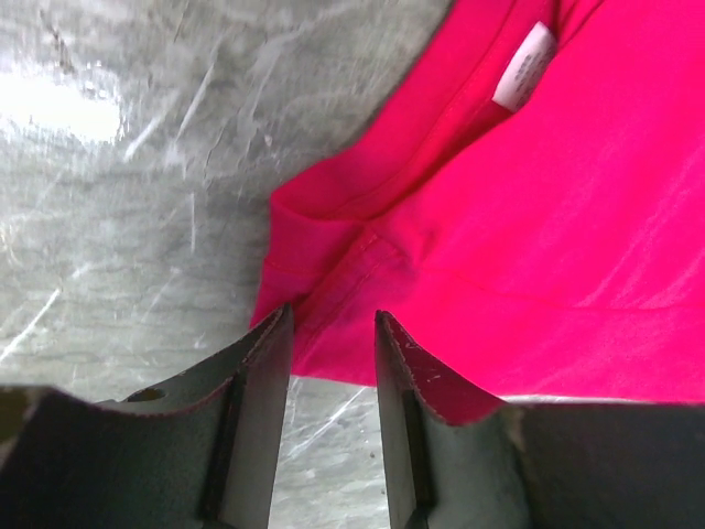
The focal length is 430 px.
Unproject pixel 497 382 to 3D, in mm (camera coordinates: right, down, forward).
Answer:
(73, 58, 214)

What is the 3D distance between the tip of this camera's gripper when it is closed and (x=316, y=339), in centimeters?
1.9

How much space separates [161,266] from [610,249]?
0.179m

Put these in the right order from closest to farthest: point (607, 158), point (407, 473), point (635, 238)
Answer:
point (407, 473)
point (607, 158)
point (635, 238)

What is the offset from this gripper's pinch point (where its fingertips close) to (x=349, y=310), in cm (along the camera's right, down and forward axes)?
(0.5, -0.2, 1.1)

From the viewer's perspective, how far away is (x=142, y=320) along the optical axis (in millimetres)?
147

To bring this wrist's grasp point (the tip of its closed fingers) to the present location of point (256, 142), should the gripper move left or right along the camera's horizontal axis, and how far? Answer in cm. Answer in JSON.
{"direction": "left", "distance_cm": 2.2}

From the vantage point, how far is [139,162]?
0.391 feet

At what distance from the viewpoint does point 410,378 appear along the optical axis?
0.086m

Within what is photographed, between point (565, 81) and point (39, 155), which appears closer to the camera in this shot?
point (39, 155)

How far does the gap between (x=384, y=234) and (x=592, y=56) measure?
0.084 m

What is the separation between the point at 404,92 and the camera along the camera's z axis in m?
0.128

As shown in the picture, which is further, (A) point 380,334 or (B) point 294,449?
(B) point 294,449

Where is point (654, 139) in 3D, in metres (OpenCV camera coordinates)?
(0.111, -0.047, 0.156)

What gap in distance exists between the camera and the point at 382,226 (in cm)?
14.2

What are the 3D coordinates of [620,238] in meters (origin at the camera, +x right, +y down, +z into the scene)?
(0.115, -0.012, 0.182)

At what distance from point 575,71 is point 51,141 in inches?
5.98

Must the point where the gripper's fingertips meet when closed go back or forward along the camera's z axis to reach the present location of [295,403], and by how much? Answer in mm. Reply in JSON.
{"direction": "forward", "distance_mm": 44}

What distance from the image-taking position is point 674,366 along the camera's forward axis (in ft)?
0.850

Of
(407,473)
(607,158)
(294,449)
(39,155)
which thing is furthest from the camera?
(294,449)

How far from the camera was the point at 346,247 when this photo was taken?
14.4 centimetres

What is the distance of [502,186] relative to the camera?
0.146 meters

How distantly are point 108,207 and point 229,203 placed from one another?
0.111 ft

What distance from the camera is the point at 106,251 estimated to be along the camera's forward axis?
13.0cm

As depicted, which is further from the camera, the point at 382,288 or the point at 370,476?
the point at 370,476

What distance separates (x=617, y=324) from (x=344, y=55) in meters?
0.189

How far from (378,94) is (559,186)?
0.075 m
